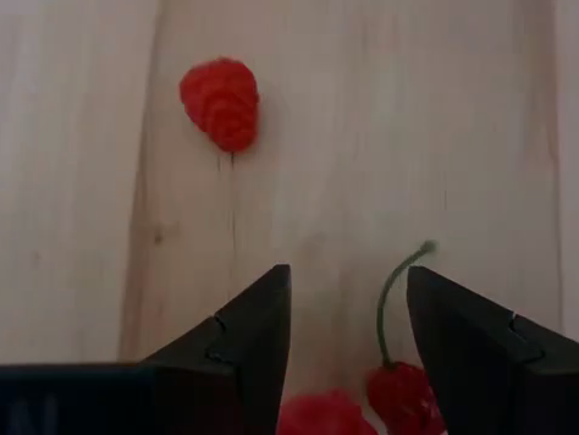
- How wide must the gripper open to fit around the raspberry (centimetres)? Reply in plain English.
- Something like 2.2 centimeters.
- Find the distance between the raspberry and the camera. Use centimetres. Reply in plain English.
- The camera is 11.8 centimeters from the raspberry.
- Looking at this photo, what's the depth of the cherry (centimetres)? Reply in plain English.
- Roughly 11.7 centimeters.
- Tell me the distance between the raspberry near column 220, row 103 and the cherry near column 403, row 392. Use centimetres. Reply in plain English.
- My estimate is 10.2 centimeters.
